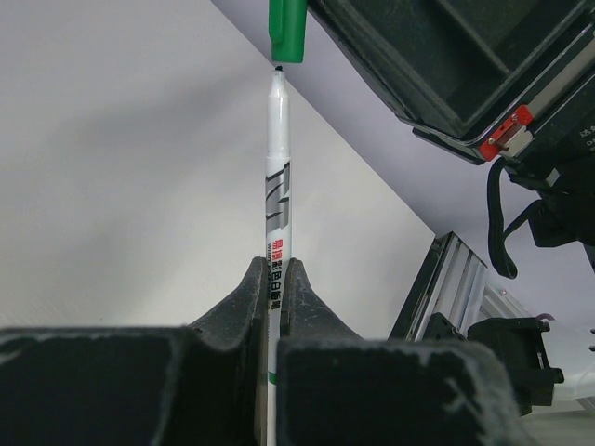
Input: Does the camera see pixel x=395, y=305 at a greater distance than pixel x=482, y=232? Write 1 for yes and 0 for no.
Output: 0
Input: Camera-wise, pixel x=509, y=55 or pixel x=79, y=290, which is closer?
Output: Of pixel x=509, y=55 and pixel x=79, y=290, nearest the camera position is pixel x=509, y=55.
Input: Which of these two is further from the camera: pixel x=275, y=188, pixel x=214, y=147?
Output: Given pixel x=275, y=188 and pixel x=214, y=147, the farther one from the lens is pixel x=214, y=147.
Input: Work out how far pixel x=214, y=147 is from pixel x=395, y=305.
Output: Measured in 3D, the distance from pixel x=214, y=147 to pixel x=395, y=305 is 31.5 cm.
